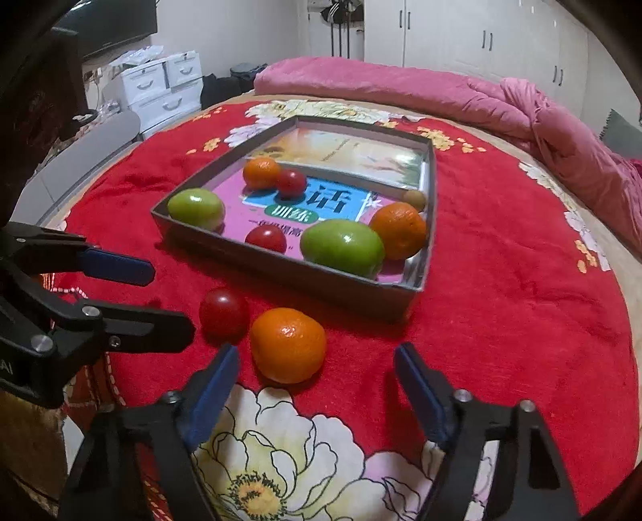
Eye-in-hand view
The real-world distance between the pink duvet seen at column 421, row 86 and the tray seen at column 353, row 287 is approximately 28.4 in.
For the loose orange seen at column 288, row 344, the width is 1.6 in.
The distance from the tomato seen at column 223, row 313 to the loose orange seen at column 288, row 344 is 1.9 in.
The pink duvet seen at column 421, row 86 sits 19.5 in from the camera.
